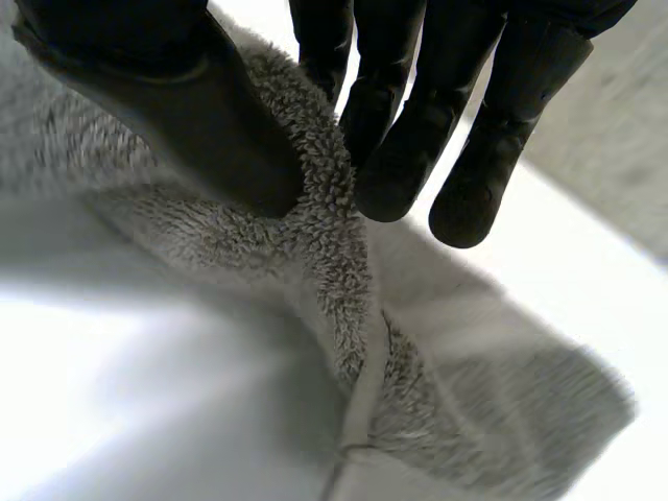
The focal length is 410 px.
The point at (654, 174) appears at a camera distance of 0.542 m.
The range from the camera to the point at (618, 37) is 0.541 m.
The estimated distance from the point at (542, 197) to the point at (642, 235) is 0.151 m.
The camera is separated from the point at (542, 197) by 0.559 m.
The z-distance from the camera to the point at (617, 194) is 0.575 m.
